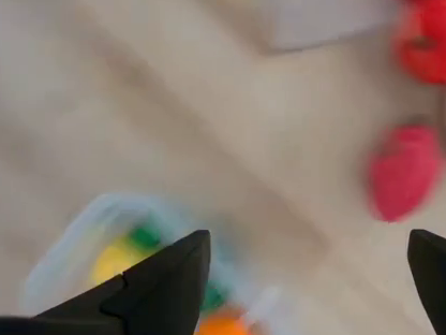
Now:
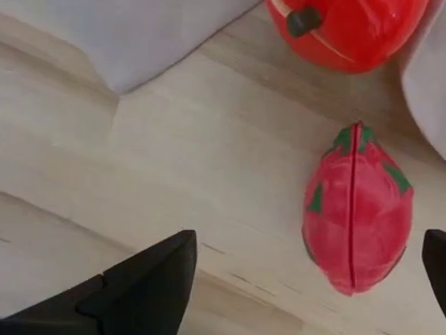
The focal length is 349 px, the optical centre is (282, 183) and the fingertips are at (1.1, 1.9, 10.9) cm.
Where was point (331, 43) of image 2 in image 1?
[433, 59]
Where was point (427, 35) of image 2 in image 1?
out of view
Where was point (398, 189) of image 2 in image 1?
[428, 164]
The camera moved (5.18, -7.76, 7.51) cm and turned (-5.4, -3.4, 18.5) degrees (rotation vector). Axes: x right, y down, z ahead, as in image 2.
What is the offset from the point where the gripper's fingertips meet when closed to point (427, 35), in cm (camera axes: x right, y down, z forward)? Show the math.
In image 1: out of view, so can't triangulate
Depth by eye ~ 14.2 cm
Right of the camera = (x - centre x) * depth / focal length = (427 - 282) * 14.2 / 349 = 5.9 cm
Down from the camera = (y - centre y) * depth / focal length = (35 - 183) * 14.2 / 349 = -6.0 cm
From the fingertips = (right, down, depth) - fingertips = (5.9, -6.0, 14.2) - (1.1, 1.9, 10.9) = (4.8, -7.9, 3.3) cm
Between the fingers? no
